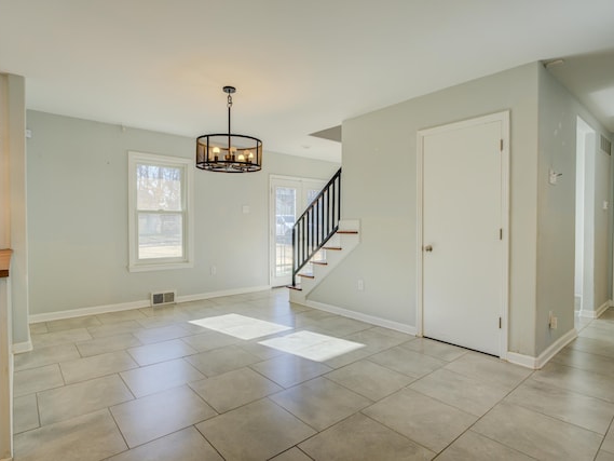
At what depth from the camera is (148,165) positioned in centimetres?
522

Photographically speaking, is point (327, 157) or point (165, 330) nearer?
point (165, 330)

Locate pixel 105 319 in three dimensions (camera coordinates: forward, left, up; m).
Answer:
(4.46, 2.61, -1.14)

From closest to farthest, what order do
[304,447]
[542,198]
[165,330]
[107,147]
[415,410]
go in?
[304,447], [415,410], [542,198], [165,330], [107,147]

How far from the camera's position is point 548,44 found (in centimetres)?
278

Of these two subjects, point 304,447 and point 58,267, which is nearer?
point 304,447

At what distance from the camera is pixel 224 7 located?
7.37ft

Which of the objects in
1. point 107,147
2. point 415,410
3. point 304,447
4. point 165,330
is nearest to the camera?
point 304,447

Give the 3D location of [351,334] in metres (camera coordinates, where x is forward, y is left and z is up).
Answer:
(3.96, -0.49, -1.16)

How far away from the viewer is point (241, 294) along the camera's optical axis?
6122mm

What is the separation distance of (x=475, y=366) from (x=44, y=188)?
204 inches

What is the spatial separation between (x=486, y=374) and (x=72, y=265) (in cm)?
486

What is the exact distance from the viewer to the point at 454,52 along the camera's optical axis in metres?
2.88

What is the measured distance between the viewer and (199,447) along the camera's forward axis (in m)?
1.92

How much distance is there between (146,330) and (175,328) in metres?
0.32

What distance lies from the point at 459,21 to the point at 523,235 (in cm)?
184

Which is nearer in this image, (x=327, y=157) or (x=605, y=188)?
(x=605, y=188)

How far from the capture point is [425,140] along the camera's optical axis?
379 centimetres

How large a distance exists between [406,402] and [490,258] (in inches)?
63.6

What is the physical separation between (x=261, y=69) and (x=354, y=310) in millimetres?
3062

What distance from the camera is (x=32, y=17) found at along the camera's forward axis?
233 centimetres

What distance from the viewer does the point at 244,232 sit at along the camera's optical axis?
6260mm

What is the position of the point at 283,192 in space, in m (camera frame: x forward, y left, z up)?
(6.88, 0.47, 0.74)
